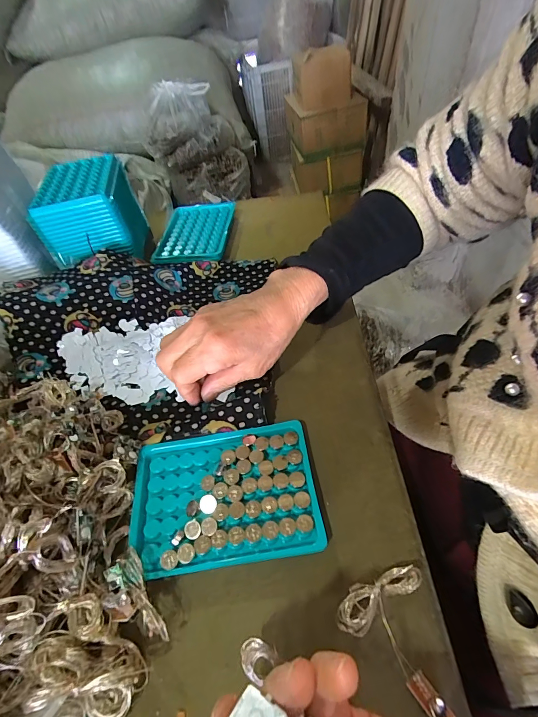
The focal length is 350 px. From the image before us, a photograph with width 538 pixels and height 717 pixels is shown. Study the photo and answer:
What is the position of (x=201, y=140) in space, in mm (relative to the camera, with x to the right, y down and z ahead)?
(-280, -904, 1444)

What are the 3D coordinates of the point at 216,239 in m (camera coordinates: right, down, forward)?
(-0.071, -0.163, 0.476)

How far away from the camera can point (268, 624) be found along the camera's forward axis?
0.683ft

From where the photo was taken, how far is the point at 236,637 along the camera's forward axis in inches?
8.13

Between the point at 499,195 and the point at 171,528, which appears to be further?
the point at 499,195

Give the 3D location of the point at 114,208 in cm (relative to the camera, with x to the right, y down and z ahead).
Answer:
(-17.3, -16.8, 39.0)

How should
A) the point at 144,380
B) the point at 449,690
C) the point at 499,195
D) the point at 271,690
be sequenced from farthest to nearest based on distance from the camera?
the point at 144,380 > the point at 499,195 > the point at 449,690 > the point at 271,690

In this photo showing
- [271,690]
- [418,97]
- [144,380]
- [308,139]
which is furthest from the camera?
[308,139]

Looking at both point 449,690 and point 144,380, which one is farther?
point 144,380

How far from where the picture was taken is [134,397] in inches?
12.63

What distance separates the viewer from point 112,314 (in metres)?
0.365

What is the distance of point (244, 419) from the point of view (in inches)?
11.02

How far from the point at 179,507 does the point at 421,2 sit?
5.041 ft

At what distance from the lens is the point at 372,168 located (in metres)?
1.740

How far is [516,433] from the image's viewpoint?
204mm

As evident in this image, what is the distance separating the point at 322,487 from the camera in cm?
25.8

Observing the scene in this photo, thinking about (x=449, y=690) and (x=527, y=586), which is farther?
(x=527, y=586)

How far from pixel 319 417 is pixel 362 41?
2.322 m

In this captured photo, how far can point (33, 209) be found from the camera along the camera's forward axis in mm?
374

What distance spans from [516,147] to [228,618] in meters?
0.352

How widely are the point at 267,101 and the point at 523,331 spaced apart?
8.145 ft

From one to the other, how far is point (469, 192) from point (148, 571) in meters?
0.365

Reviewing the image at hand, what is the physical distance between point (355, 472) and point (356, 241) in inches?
7.74
